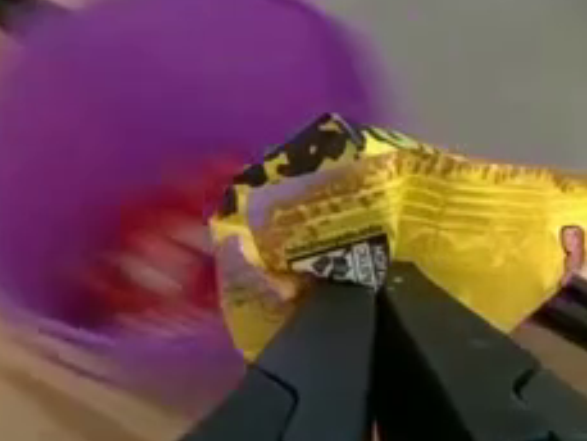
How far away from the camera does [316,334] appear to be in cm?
8.3

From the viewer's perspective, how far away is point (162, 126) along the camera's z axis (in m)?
0.35

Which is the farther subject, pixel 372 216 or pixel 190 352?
pixel 190 352

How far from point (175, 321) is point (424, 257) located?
23.7 centimetres

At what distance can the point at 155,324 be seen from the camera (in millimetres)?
338

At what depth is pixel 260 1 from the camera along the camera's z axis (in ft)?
0.98

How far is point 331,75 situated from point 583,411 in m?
0.24

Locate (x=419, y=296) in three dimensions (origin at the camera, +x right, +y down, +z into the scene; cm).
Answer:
(1.4, 0.8, 9.3)

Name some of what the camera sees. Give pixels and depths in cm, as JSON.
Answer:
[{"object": "yellow candy packet", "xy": [419, 226], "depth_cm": 10.8}]

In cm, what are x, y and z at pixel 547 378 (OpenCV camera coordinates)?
(2.2, 1.4, 7.4)

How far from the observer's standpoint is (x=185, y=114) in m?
0.35

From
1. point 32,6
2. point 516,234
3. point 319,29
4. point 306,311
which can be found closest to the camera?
point 306,311

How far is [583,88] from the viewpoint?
1.49m

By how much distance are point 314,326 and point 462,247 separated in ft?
0.11

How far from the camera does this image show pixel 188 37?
316 mm

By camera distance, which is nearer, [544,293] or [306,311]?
[306,311]

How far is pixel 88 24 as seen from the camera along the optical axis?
0.981ft

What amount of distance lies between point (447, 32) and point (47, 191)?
1.33 m
